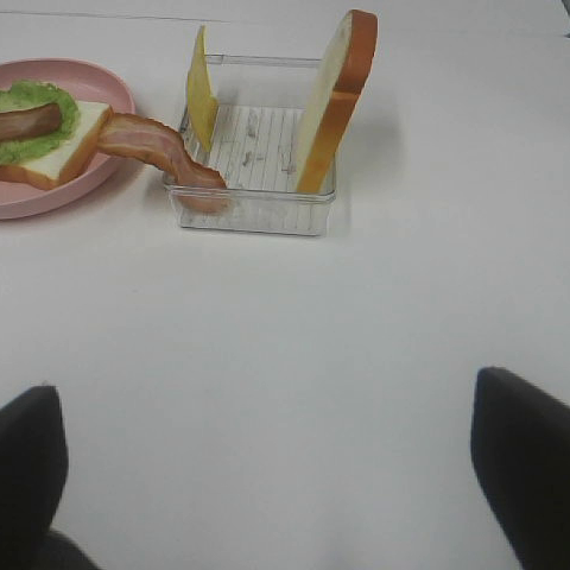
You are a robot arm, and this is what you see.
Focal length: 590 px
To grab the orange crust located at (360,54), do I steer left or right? right
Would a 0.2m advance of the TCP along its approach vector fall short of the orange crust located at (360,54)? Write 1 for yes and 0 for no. 1
